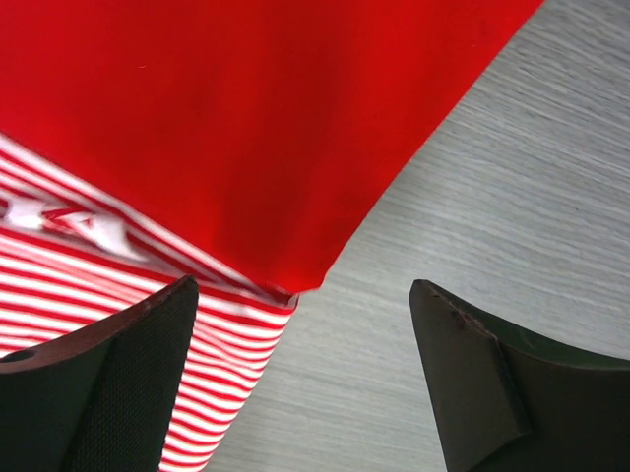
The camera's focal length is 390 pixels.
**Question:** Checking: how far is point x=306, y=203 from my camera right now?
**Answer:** About 6.4 in.

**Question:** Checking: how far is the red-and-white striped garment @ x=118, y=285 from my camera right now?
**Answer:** About 7.0 in.

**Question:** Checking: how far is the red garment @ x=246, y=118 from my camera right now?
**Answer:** About 5.8 in.

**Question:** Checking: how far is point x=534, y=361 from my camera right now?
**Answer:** About 2.8 in.

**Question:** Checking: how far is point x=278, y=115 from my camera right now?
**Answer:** About 5.9 in.

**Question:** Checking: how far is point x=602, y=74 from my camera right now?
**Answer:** About 6.5 in.

